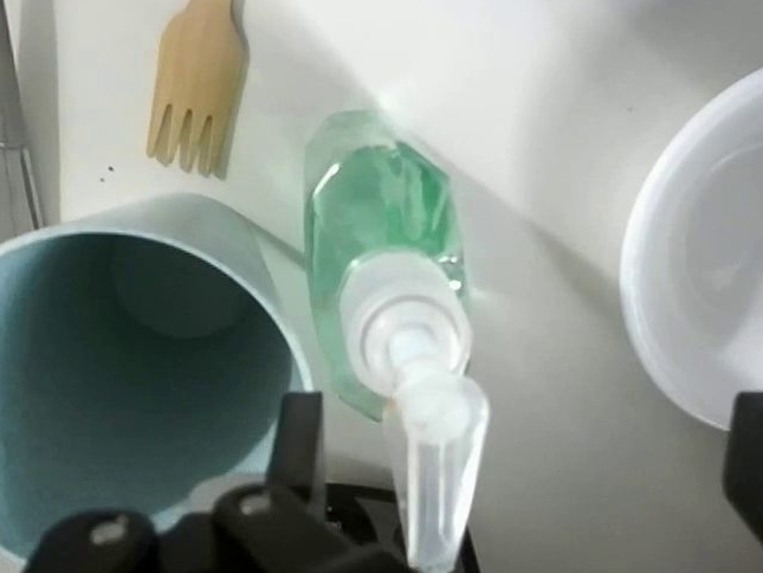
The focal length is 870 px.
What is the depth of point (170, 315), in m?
0.32
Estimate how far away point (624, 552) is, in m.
0.38
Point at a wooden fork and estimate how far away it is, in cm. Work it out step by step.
Position in the image: (201, 53)
Opposite edges: (164, 28), (241, 38)
Apparent size = √((241 - 164)² + (38 - 28)²) = 78 px
Real size ≈ 2.5 cm
Distance from the camera = focal length · real size / apparent size = 870 · 2.5 / 78 = 27.9 cm
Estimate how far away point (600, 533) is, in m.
0.37
